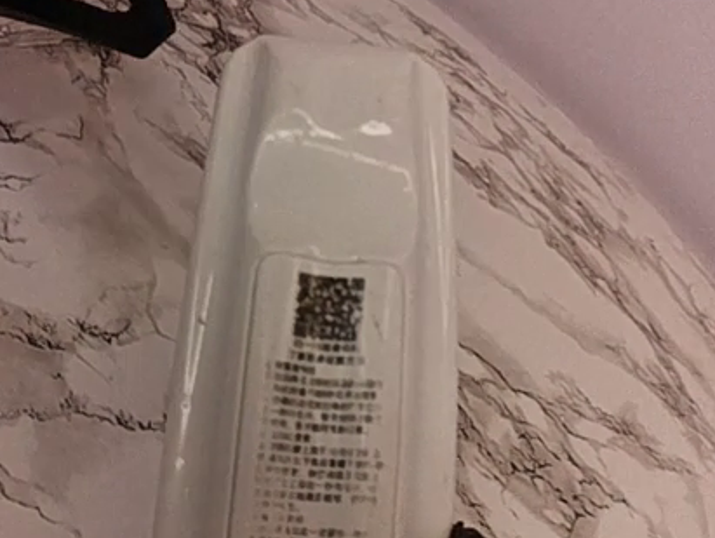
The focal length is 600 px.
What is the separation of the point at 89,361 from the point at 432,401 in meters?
0.13

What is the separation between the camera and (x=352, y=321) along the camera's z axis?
0.307 feet

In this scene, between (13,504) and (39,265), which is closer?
(13,504)

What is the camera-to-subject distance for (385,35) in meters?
0.46

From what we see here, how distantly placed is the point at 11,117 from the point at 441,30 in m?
0.42

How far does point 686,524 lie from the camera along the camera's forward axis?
11.01 inches

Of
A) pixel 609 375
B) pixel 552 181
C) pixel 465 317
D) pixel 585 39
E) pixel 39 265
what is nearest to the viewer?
pixel 39 265

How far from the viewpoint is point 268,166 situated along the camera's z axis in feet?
0.34

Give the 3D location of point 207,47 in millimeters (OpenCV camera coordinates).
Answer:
(-86, -131, 330)

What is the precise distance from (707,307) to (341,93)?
0.47 metres

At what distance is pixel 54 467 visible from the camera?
0.508ft

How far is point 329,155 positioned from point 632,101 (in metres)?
0.54

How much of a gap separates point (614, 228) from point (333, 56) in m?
0.39

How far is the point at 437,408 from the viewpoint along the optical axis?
0.09m

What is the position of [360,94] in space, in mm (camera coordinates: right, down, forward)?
(1, -34, 113)

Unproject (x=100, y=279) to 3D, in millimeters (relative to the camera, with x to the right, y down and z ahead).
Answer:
(-93, 4, 202)

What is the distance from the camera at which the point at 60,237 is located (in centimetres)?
20.4

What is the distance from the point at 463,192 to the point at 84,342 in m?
0.24

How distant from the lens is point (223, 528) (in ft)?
0.26

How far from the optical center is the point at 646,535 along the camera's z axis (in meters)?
0.26

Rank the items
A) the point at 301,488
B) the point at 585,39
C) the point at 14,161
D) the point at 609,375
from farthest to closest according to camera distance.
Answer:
the point at 585,39
the point at 609,375
the point at 14,161
the point at 301,488

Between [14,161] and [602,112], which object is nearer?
[14,161]

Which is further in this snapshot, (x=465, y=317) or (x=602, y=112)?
(x=602, y=112)
